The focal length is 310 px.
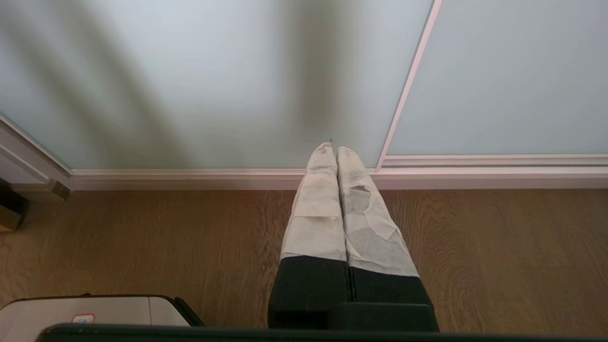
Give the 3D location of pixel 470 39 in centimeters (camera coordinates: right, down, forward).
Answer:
(26.7, -21.8, 49.5)

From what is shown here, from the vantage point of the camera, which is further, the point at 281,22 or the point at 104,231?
the point at 104,231

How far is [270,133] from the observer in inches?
27.54

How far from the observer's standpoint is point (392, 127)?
0.68m

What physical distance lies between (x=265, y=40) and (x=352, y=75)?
16.6 centimetres

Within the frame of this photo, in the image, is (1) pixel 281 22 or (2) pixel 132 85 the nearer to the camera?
(1) pixel 281 22

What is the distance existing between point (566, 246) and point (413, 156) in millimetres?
495

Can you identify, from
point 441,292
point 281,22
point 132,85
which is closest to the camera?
point 281,22

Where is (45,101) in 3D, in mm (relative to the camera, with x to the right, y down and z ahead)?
(-523, -142, 605)

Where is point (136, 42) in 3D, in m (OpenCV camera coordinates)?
(-0.279, -0.214, 0.496)

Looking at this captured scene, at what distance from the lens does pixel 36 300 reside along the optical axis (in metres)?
0.49

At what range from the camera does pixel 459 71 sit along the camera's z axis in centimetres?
55.1

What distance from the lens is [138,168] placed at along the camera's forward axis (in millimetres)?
827

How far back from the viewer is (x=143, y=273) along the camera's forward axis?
0.77 metres

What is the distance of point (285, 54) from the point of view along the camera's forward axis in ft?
1.71

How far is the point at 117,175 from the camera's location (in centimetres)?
83.7

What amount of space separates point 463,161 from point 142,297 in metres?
0.79

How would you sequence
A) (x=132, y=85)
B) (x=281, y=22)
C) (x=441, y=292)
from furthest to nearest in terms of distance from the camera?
(x=441, y=292) → (x=132, y=85) → (x=281, y=22)

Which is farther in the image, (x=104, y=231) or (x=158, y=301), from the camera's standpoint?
(x=104, y=231)

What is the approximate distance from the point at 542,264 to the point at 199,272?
888mm

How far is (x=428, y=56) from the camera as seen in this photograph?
1.712 ft

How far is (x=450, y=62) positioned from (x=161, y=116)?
22.76 inches

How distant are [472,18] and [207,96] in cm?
47.8
